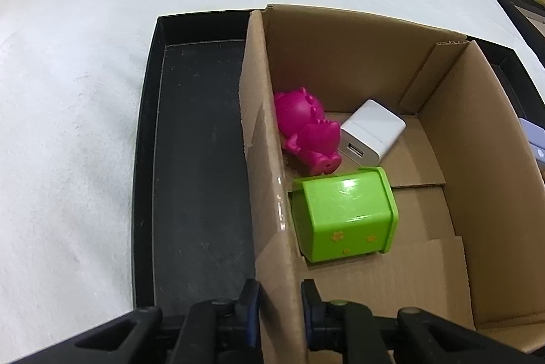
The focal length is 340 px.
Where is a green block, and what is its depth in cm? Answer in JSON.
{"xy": [344, 219], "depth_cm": 17.5}
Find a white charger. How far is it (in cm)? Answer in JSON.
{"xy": [372, 130], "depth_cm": 22.8}
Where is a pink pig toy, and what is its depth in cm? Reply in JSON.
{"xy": [309, 132], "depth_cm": 20.1}
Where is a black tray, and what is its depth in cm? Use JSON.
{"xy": [193, 179], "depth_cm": 22.7}
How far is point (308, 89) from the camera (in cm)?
22.2
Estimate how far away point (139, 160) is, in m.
0.197
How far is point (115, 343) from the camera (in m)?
0.075
